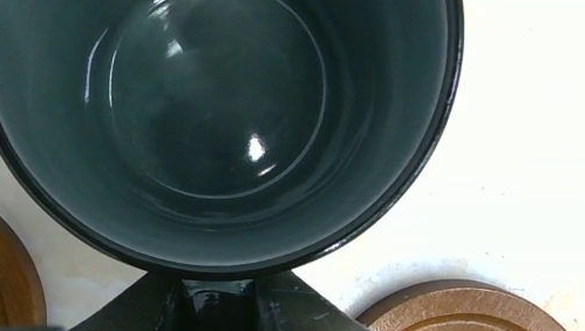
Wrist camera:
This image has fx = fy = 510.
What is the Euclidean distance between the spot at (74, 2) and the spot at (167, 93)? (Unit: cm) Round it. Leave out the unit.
4

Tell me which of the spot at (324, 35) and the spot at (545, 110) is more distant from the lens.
spot at (545, 110)

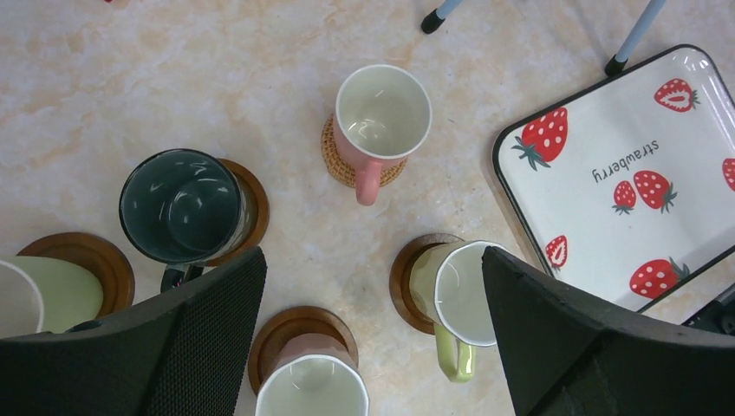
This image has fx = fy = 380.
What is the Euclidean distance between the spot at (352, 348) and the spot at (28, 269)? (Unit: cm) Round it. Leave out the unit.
27

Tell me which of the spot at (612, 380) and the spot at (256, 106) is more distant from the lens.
spot at (256, 106)

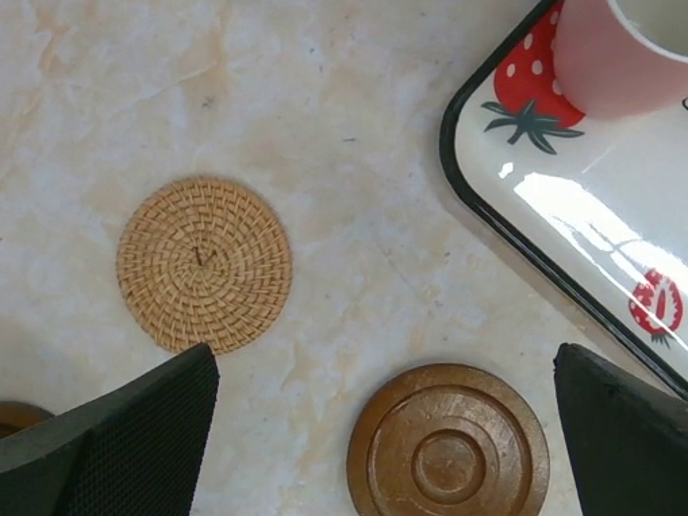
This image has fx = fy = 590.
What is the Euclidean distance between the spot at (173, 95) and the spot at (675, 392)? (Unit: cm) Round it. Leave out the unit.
33

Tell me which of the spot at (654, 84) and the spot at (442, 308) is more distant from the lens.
spot at (442, 308)

